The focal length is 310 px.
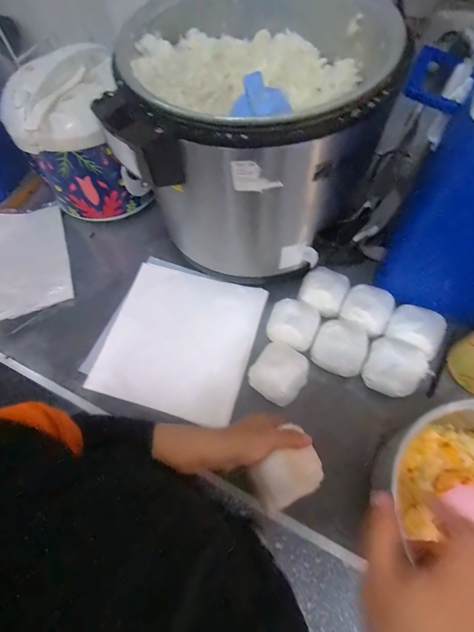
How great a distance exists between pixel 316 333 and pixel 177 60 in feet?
1.52

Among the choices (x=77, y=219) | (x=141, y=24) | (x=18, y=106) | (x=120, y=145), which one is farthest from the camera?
(x=77, y=219)

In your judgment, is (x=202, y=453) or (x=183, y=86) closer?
(x=202, y=453)

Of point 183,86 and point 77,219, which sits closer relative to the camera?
point 183,86

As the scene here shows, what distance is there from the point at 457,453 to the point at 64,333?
0.67m

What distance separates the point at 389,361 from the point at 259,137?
0.36 m

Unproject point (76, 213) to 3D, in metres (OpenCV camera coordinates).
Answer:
(-0.345, -0.218, 0.651)

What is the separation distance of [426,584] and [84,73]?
0.79 meters

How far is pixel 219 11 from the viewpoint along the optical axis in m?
0.48

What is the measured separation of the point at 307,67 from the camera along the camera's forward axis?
20.08 inches

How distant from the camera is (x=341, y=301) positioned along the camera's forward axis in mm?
552

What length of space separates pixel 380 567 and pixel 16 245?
2.645ft

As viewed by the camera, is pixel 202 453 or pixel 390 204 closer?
pixel 202 453

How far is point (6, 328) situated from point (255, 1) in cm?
71.8

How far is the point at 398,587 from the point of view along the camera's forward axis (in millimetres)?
209

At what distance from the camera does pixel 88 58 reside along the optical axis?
54.1 cm

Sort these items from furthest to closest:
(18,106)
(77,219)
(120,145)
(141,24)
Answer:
(77,219) > (18,106) > (141,24) > (120,145)

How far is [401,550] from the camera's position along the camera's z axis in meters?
0.22

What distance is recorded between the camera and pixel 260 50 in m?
0.52

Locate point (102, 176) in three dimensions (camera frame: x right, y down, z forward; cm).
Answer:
(-25.8, -26.4, 58.2)

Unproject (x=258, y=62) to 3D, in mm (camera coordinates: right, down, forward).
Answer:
(35, -419, 518)

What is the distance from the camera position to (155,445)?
0.34 meters

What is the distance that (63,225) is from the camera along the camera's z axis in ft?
2.22
